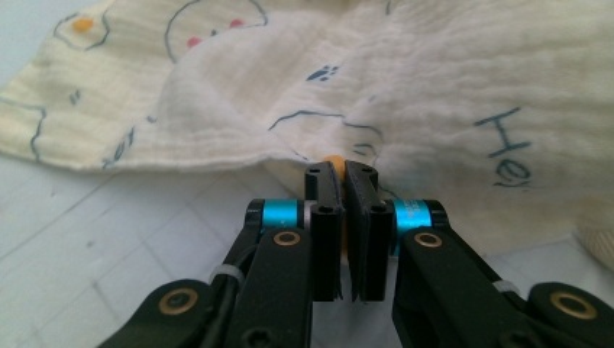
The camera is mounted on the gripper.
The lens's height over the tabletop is 11cm.
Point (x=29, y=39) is 0cm above the tabletop.
